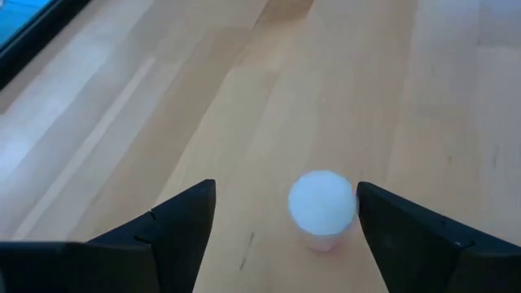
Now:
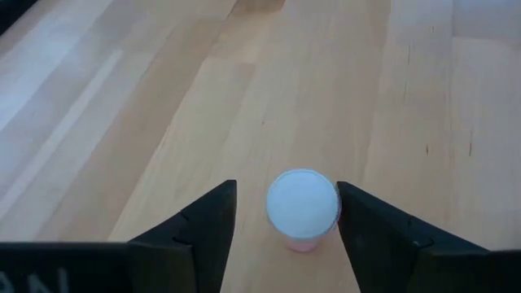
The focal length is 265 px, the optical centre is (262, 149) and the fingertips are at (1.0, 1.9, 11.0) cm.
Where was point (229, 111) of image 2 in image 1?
[252, 116]
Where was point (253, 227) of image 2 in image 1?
[275, 225]
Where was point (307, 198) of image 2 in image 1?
[327, 197]
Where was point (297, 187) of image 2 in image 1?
[318, 187]
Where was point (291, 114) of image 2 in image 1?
[311, 120]
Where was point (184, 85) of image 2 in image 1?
[210, 92]
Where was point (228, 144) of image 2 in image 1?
[250, 148]
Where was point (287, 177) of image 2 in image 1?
[307, 178]
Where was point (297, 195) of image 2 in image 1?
[317, 195]
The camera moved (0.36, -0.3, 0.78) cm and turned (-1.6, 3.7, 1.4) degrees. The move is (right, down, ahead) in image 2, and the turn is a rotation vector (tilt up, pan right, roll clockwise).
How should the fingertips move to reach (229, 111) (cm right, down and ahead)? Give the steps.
Same point in image 1: (252, 116)
Lens distortion: small
Without the rotation = (252, 116) rotated by (1.6, -3.7, -1.4) degrees = (234, 109)
Parallax in x = 234 − 229 = 5 px, too small to triangulate
Estimated depth ≈ 19.7 cm
Right of the camera = (x − centre x) × depth / focal length = (229 − 262) × 19.7 / 265 = -2.5 cm
Down from the camera = (y − centre y) × depth / focal length = (111 − 149) × 19.7 / 265 = -2.8 cm
Offset = (right, down, depth) − fingertips = (-2.5, -2.8, 19.7) − (1.0, 1.9, 11.0) = (-3.5, -4.7, 8.7) cm
If I closed now, would that point be between the fingertips? no
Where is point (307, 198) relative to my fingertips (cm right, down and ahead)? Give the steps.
Same point in image 1: (327, 197)
Lens distortion: small
Without the rotation = (327, 197) rotated by (1.6, -3.7, -1.4) degrees = (310, 187)
Parallax in y = 187 − 198 = -11 px
Pixels from centre = 187 − 149 = 38 px
Depth = (focal length × move down − pixels from centre × move ahead) / parallax = (265 × (-0.3) − 38 × 0.78) / (-11) = (-79.5 − 29.64) / (-11) = -109.14 / (-11) = 9.9 cm
Right of the camera = (x − centre x) × depth / focal length = (307 − 262) × 9.9 / 265 = 1.7 cm
Down from the camera = (y − centre y) × depth / focal length = (198 − 149) × 9.9 / 265 = 1.8 cm
Offset = (right, down, depth) − fingertips = (1.7, 1.8, 9.9) − (1.0, 1.9, 11.0) = (0.7, -0.1, -1.1) cm
If I closed now, would that point be between the fingertips? yes
